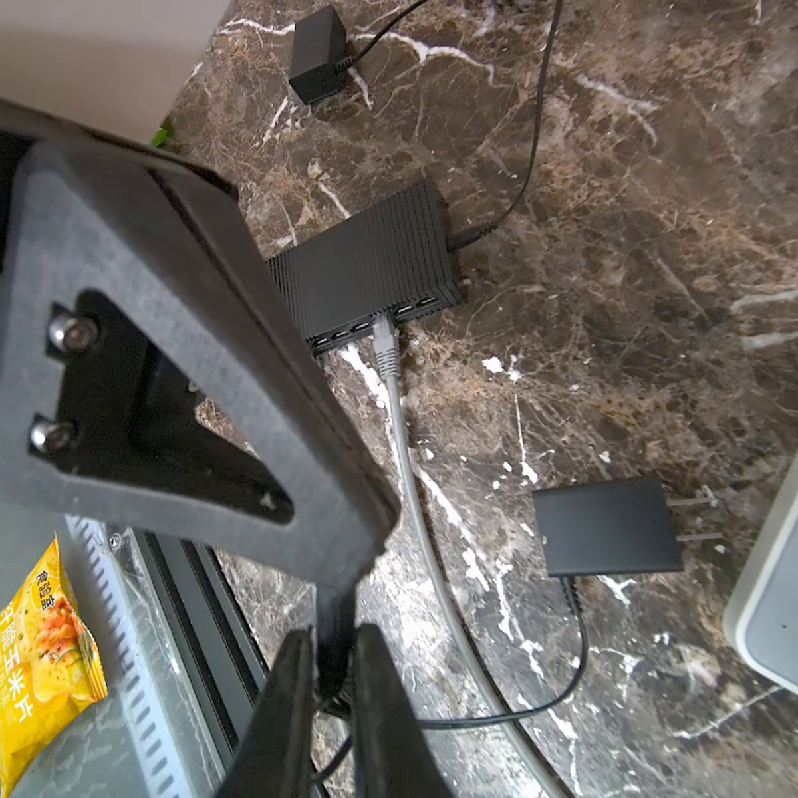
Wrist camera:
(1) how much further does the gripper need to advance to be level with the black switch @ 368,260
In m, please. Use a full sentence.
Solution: Counting only the direction the gripper points, the black switch @ 368,260 is ahead of the jaw tips by 0.209 m.
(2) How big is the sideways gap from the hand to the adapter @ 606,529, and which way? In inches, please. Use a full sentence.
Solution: Taken left-right from the claw, the adapter @ 606,529 is located 4.5 in right.
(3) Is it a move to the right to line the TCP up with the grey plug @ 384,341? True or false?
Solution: true
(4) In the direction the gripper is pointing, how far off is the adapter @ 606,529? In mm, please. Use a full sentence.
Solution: The forward distance from the fingertips along the tool axis to the adapter @ 606,529 is 78 mm.
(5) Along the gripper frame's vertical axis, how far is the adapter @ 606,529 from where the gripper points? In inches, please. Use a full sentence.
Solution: The TCP, moving up or down in gripper coordinates to center on the adapter @ 606,529, needs to go 1.6 in down.
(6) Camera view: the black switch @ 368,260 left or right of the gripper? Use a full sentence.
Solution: To bring the tool in line with the black switch @ 368,260, nudge it right.
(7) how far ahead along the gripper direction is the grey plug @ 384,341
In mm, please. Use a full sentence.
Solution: To be level with the grey plug @ 384,341, the gripper must still advance 184 mm.
